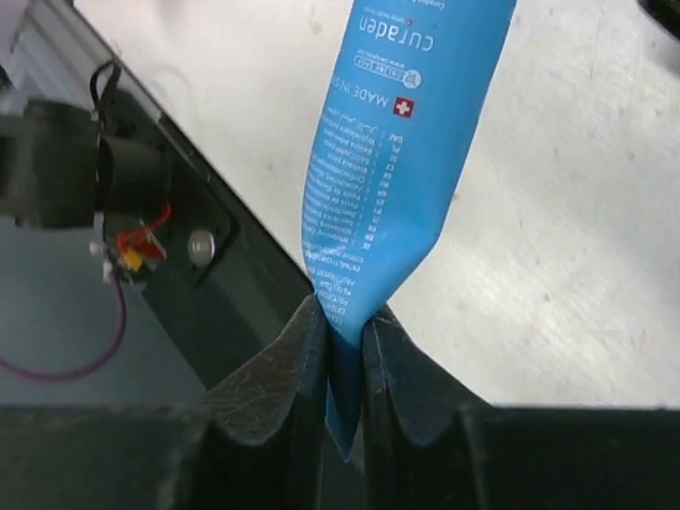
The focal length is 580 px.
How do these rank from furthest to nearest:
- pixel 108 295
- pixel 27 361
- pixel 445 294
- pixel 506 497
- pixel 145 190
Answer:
1. pixel 27 361
2. pixel 108 295
3. pixel 145 190
4. pixel 445 294
5. pixel 506 497

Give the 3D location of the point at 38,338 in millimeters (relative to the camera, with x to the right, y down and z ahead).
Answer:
(-318, 88, 615)

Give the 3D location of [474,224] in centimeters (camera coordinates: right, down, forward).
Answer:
(8.2, -1.9, 34.8)

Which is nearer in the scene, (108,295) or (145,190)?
(145,190)

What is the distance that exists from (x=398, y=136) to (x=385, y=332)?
3.9 cm

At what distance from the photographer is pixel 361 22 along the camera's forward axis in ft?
0.372

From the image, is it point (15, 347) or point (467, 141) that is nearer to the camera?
point (467, 141)

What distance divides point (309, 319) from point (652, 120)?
0.833ft

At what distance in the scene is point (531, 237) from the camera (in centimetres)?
32.9

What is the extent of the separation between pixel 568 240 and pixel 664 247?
0.048 m

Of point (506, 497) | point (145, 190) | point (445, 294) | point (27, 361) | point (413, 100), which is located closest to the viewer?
point (506, 497)

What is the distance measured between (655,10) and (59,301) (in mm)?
574

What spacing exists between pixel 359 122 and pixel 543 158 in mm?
238

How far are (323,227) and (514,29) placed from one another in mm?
265

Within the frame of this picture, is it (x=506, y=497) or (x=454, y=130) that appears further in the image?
(x=454, y=130)

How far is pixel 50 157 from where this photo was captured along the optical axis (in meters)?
0.378

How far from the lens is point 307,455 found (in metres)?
0.075

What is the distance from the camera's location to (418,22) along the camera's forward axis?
0.352 ft

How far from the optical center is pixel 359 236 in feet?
0.399

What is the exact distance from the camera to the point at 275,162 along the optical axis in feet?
1.431

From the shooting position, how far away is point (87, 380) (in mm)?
570

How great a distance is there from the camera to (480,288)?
0.347 metres

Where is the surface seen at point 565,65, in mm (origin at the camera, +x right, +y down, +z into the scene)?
(127, -107, 316)
